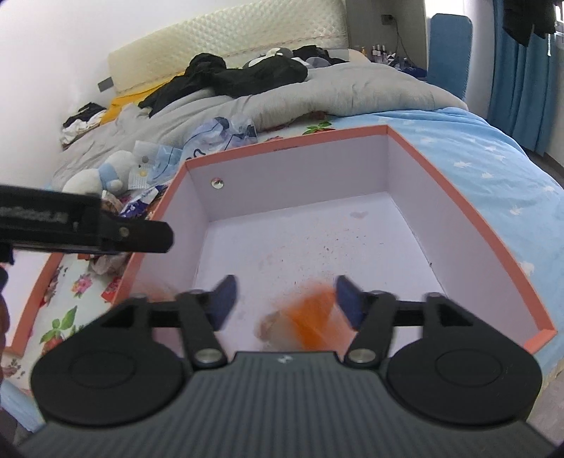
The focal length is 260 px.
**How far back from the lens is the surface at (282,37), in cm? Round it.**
151 centimeters, roughly.

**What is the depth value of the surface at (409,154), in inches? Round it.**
Estimated at 11 inches.

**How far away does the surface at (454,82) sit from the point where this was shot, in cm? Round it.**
About 115 centimeters.

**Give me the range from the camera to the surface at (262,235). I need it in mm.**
378 millimeters from the camera.

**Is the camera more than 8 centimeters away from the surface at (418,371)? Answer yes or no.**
no

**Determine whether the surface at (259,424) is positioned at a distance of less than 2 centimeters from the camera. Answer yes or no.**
no

